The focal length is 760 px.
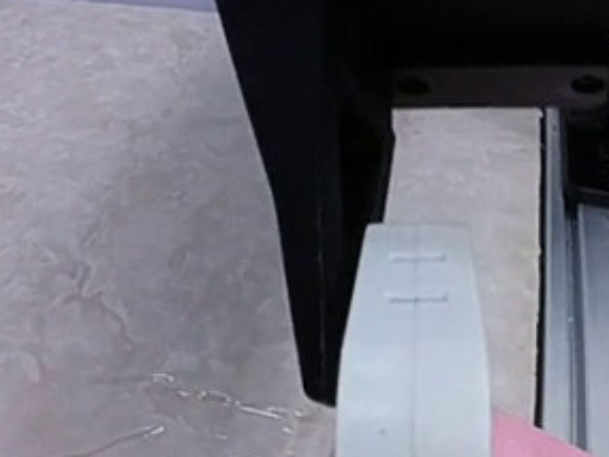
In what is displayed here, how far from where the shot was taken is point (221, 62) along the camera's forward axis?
570mm

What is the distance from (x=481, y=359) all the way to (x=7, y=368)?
0.272m

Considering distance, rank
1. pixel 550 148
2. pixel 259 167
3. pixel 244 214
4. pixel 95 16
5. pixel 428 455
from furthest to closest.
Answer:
pixel 95 16
pixel 550 148
pixel 259 167
pixel 244 214
pixel 428 455

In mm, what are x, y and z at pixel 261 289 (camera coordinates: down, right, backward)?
(28, -20, -353)

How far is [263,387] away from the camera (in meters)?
0.301

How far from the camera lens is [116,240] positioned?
38.1 cm

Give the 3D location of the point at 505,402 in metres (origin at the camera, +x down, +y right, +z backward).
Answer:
(0.071, 0.081, -0.294)

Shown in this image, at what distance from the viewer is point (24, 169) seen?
437mm

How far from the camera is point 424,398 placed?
2.98 inches

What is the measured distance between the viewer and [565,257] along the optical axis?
1.236ft

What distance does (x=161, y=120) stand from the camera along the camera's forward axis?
490 millimetres

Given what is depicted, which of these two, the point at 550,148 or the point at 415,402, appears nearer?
the point at 415,402

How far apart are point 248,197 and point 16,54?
0.965 feet

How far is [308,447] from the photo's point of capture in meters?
0.277

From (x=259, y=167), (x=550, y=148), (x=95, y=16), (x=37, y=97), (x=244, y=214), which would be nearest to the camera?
(x=244, y=214)

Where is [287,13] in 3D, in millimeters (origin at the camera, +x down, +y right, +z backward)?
(-35, -3, -122)

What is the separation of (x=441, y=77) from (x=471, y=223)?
259mm

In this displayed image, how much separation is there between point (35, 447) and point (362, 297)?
22.6 cm

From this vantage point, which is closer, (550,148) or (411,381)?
(411,381)

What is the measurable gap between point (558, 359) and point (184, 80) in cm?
34.6

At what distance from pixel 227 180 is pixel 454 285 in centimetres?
34.7

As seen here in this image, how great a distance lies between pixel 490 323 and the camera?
1.098 ft

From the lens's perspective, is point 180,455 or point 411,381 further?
point 180,455
